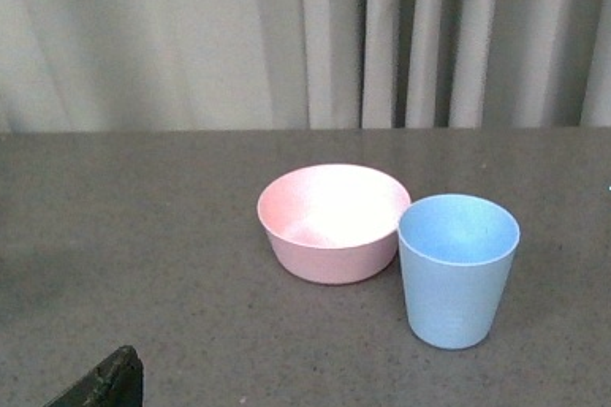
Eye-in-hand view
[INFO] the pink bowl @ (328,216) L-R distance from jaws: left by 27 mm
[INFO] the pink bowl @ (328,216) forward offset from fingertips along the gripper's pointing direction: 400 mm
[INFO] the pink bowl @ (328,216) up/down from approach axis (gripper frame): down by 203 mm
